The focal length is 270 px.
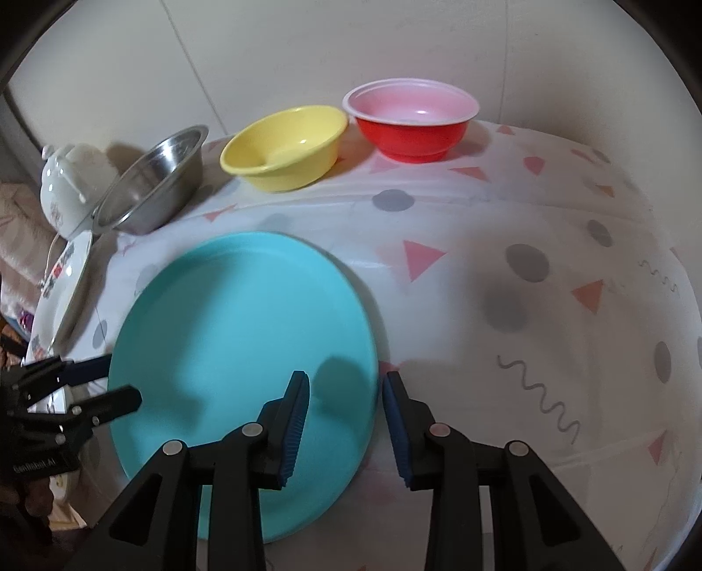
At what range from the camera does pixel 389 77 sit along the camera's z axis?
23.4 centimetres

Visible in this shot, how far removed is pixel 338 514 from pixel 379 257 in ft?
0.479

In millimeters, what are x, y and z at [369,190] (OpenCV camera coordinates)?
(18, -88, 195)

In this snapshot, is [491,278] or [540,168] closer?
[491,278]

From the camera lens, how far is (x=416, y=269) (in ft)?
0.509

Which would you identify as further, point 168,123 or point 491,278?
point 168,123

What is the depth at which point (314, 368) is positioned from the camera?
0.136 meters

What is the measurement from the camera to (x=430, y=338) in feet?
0.444

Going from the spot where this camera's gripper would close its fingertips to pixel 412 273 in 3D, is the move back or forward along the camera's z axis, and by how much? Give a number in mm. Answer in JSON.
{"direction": "forward", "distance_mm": 25}

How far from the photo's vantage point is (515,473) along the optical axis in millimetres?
53

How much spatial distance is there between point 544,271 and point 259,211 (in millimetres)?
215

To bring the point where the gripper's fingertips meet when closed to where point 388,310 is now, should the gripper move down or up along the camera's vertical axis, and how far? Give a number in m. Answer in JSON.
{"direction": "up", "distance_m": 0.033}

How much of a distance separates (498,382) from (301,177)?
194 mm

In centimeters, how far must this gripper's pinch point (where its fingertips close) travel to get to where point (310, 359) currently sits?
2.4

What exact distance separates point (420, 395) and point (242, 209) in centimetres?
19.7

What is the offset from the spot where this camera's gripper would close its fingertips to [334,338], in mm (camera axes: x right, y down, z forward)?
(-7, -19, 11)

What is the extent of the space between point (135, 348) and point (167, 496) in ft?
0.562

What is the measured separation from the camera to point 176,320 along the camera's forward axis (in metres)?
0.169

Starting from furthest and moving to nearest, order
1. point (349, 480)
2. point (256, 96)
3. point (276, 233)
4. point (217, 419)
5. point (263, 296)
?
point (256, 96)
point (276, 233)
point (263, 296)
point (217, 419)
point (349, 480)

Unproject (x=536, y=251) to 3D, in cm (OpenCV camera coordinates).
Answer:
(12.7, -3.6, 14.6)

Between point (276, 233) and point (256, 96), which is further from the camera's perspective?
point (256, 96)

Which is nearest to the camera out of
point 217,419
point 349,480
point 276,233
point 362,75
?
point 349,480

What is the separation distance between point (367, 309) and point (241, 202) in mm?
157

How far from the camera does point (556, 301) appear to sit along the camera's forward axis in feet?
0.422

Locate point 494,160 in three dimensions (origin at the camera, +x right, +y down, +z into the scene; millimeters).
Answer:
(135, -131, 193)

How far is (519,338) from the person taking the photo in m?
0.125

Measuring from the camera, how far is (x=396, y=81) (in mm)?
195
